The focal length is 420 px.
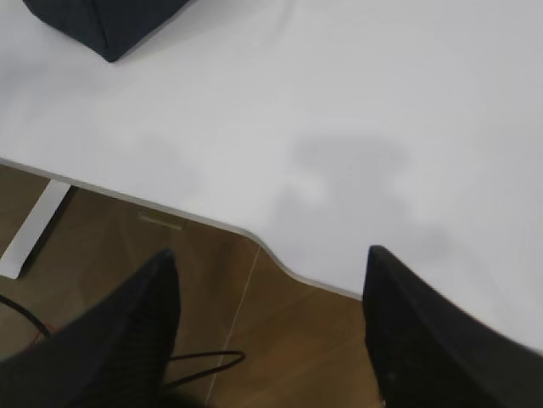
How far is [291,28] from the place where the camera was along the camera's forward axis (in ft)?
1.521

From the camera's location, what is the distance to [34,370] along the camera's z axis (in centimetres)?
6.5

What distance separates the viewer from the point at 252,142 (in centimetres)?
39.6

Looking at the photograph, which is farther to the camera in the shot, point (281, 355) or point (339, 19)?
point (281, 355)

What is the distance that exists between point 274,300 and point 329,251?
729 mm

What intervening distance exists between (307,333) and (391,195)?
28.40 inches

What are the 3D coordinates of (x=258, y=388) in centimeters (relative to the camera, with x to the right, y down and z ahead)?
(-3.5, 45.4, 95.5)

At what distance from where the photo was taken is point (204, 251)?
3.593ft

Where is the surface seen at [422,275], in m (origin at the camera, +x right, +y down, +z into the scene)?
(0.120, 0.070, 0.338)

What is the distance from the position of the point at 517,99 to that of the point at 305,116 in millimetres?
213

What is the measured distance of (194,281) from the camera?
1058 mm

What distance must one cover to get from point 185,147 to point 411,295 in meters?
0.329

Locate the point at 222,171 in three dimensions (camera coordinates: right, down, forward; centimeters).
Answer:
(-4.7, -1.6, 38.2)

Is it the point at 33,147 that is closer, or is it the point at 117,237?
the point at 33,147

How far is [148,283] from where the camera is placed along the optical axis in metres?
0.096

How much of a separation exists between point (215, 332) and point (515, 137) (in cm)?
81.2

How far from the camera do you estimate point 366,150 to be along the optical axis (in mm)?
392

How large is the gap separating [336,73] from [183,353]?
798 millimetres

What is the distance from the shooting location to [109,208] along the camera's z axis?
1142mm

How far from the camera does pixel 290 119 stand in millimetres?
408

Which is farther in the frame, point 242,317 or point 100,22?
point 242,317
